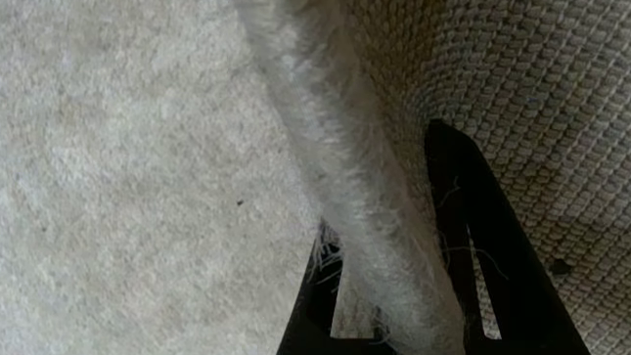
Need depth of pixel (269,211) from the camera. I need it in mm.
Estimated at 245 mm.

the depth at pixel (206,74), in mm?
221 mm, roughly.

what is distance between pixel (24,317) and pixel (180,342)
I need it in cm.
About 8.9 cm apart.

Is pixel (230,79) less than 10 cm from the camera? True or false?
false

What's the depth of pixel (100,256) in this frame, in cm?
About 28.9 cm.

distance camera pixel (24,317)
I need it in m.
It's about 0.331 m away.

